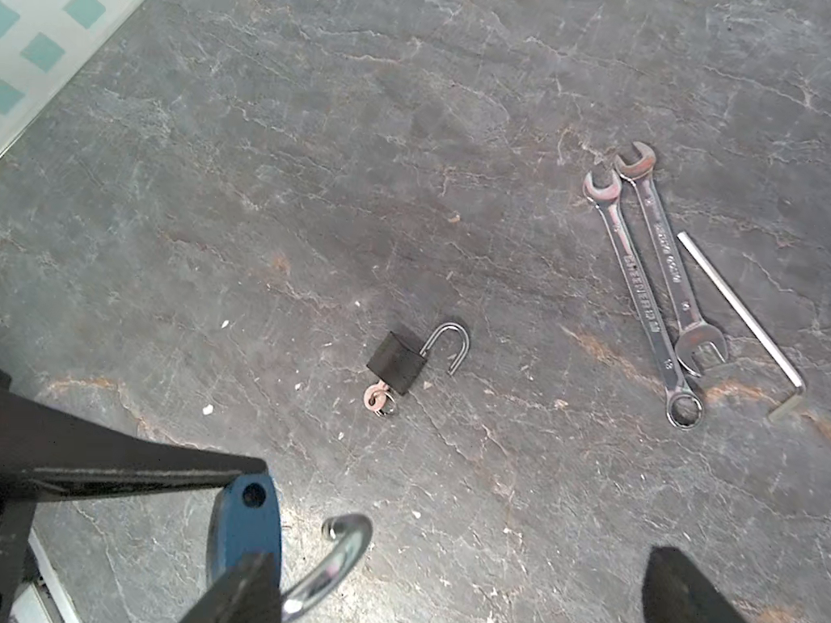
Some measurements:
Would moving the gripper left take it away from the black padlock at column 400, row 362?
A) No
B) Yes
A)
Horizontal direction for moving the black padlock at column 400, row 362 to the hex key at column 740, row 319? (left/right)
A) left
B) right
B)
